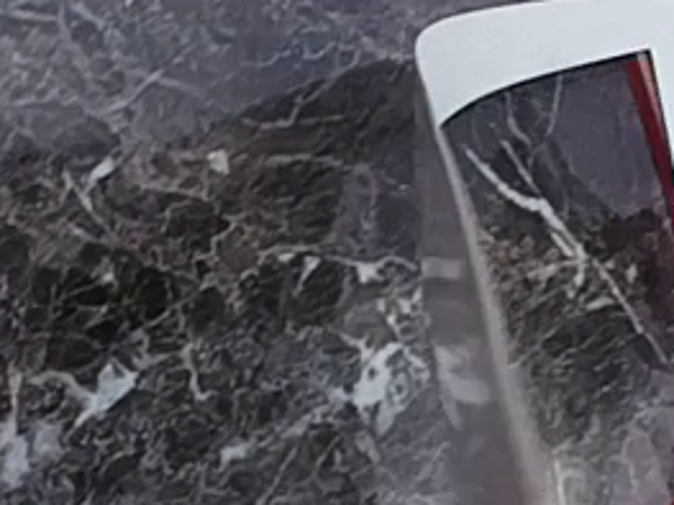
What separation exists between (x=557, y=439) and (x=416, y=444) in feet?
0.25

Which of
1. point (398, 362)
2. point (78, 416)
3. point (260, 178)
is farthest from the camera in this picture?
point (398, 362)

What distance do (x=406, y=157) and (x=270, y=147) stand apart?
5.6 cm

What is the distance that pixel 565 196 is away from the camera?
35.0 cm

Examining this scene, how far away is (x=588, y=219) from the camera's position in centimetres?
35.8

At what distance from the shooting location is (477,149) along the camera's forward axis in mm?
318

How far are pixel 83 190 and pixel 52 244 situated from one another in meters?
0.02

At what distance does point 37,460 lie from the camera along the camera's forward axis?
0.657 feet

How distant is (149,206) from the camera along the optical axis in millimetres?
231

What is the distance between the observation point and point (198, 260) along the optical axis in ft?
0.78

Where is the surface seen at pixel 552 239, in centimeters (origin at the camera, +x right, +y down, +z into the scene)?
(8.5, -0.5, 34.0)

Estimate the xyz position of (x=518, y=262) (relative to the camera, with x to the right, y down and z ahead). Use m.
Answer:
(0.068, 0.004, 0.324)

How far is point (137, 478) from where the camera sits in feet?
0.71

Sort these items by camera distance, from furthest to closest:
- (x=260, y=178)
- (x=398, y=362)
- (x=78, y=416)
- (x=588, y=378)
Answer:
(x=588, y=378) > (x=398, y=362) > (x=260, y=178) > (x=78, y=416)

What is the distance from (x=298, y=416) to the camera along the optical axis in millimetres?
251

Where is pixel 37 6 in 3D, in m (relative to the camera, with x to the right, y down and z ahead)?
(-0.079, -0.064, 0.217)

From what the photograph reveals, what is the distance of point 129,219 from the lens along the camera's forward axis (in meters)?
0.23

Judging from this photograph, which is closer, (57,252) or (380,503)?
(57,252)

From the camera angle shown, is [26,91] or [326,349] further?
[326,349]

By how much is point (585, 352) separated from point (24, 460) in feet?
0.75

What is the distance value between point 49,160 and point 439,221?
0.404ft

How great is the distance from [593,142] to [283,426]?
0.20 meters
